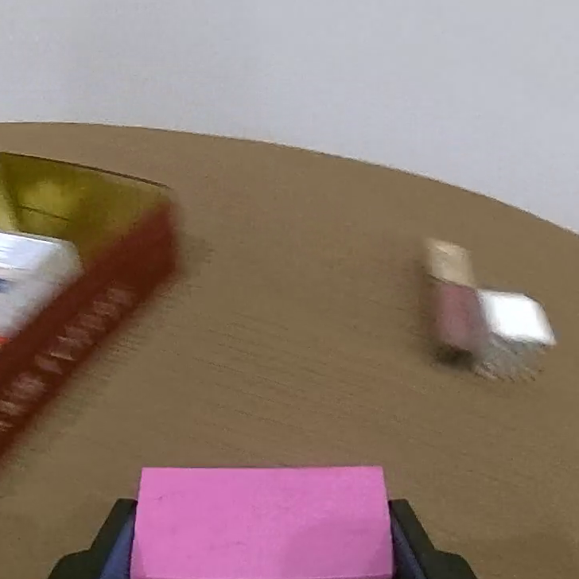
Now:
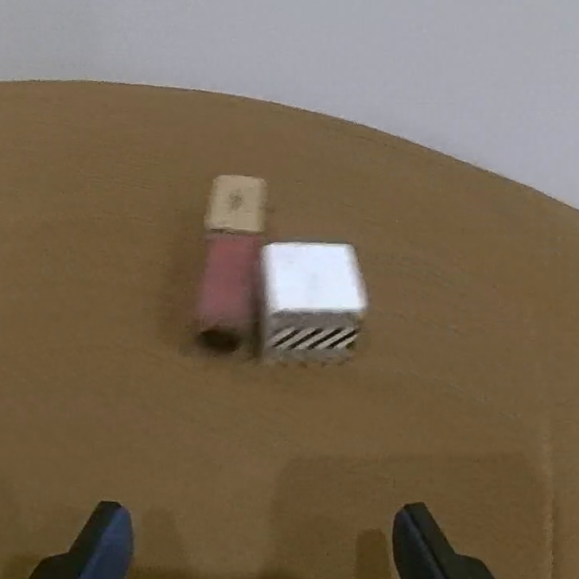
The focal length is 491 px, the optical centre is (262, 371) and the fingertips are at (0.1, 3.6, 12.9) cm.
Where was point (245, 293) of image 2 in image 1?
[473, 327]
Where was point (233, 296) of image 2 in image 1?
[464, 328]
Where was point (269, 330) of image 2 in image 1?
[491, 353]
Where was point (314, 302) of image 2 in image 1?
[524, 336]
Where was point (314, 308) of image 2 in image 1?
[525, 340]
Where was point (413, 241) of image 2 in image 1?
[571, 299]
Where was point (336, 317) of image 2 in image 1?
[536, 348]
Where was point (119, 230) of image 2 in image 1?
[358, 274]
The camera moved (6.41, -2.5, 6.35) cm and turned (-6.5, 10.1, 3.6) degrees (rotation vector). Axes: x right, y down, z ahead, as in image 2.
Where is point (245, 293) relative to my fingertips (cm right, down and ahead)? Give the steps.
Match in image 1: (473, 327)
Lens distortion: too large to triangulate
Estimated depth ≈ 16.1 cm
Right of the camera = (x - centre x) · depth / focal length = (245 - 262) · 16.1 / 491 = -0.6 cm
Down from the camera = (y - centre y) · depth / focal length = (293 - 371) · 16.1 / 491 = -2.6 cm
Offset = (right, down, depth) - fingertips = (-0.6, -2.6, 16.1) - (0.1, 3.6, 12.9) = (-0.7, -6.2, 3.2) cm
Between the fingers? no
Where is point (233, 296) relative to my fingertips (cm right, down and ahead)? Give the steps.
Match in image 1: (464, 328)
Lens distortion: too large to triangulate
Estimated depth ≈ 16.0 cm
Right of the camera = (x - centre x) · depth / focal length = (233 - 262) · 16.0 / 491 = -0.9 cm
Down from the camera = (y - centre y) · depth / focal length = (296 - 371) · 16.0 / 491 = -2.4 cm
Offset = (right, down, depth) - fingertips = (-0.9, -2.4, 16.0) - (0.1, 3.6, 12.9) = (-1.0, -6.0, 3.1) cm
Between the fingers? no
